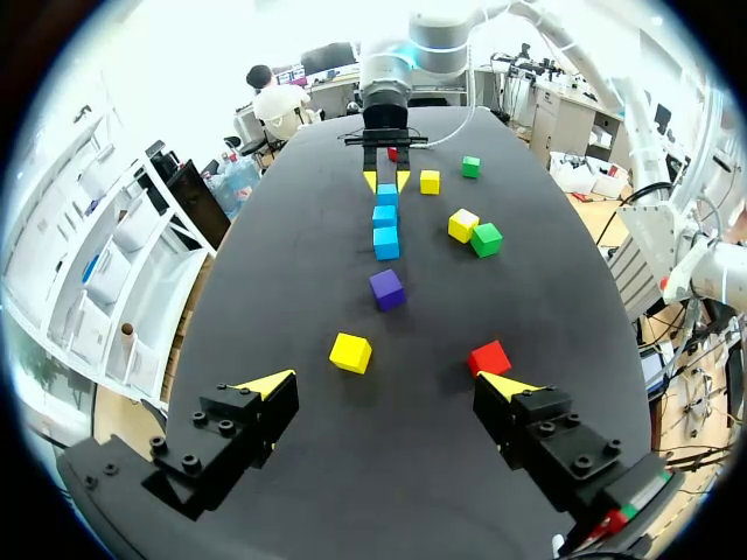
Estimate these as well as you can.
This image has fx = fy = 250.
**Please report the distance between the lens and the red cube @ [488, 358].**
around 208 mm

**Would the small purple cube @ [388, 288] go between two walls 10 mm apart?**
no

**Estimate depth: the yellow cube @ [351, 350].**
around 231 mm

**Say the depth of the green cube @ [486, 239].**
around 285 mm

